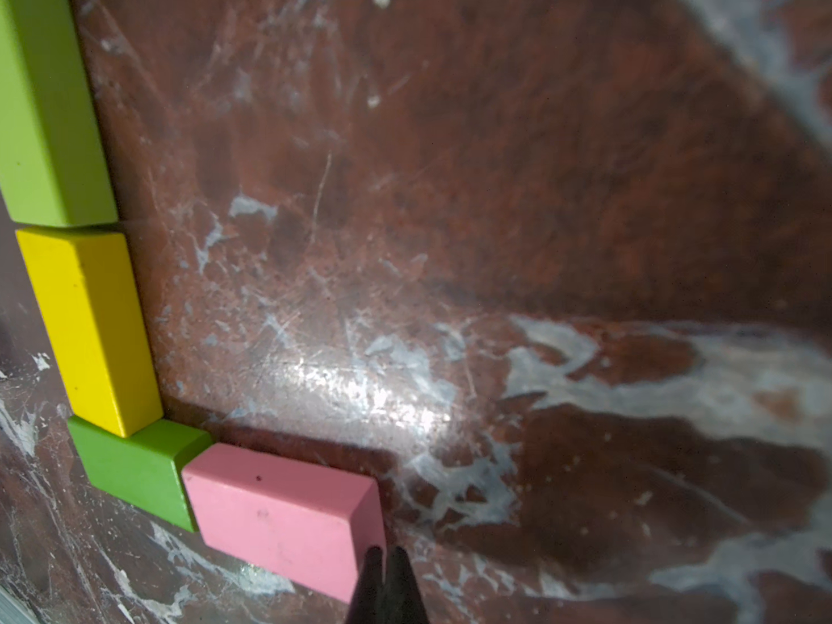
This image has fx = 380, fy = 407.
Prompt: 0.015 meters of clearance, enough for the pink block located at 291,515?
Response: No

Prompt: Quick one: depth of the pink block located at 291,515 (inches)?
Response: 3.9 inches

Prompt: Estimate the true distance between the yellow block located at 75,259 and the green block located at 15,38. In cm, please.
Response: 4.6 centimeters

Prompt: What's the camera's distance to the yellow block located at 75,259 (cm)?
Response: 10.4 centimeters

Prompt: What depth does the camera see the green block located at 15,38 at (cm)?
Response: 8.6 centimeters

